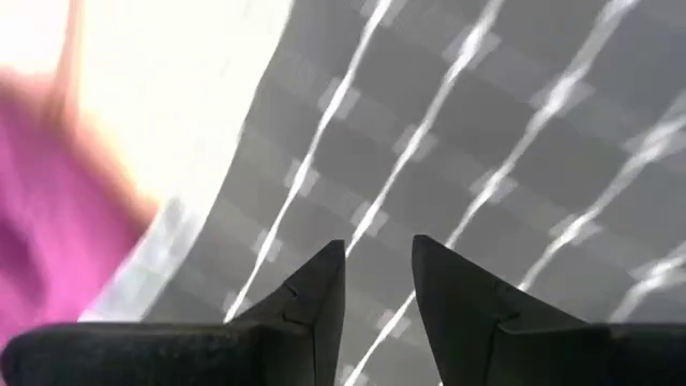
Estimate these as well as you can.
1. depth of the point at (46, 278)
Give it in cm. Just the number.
20.0
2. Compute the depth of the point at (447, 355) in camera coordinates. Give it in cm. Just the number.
7.9
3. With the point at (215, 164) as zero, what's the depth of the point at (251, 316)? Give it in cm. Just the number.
-9.6
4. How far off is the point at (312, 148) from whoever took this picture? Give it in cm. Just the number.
14.4
